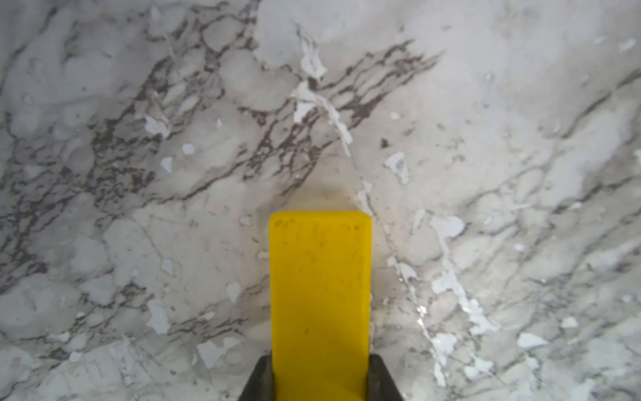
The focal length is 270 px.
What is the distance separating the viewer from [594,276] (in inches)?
3.66

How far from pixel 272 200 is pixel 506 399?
10.9cm

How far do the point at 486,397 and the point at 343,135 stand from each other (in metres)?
0.103

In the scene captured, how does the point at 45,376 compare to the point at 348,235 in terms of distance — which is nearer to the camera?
the point at 348,235

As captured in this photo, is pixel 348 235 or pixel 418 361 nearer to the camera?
pixel 348 235

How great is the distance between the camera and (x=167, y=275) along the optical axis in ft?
0.316

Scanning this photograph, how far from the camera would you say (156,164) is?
0.092 m

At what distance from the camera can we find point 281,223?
75 millimetres

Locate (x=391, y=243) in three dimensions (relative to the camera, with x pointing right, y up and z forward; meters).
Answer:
(0.024, -0.014, 0.093)

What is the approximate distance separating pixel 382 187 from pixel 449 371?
6.8 cm

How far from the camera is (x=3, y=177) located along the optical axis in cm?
9.4

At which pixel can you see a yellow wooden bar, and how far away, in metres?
(319, 293), 0.076 metres

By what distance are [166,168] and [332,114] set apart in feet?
0.194

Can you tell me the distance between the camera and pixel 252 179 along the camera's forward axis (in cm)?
9.2

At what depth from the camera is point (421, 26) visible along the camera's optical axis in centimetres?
8.6

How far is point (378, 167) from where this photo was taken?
91 millimetres

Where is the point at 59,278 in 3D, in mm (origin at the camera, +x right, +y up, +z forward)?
(-98, -27, 97)
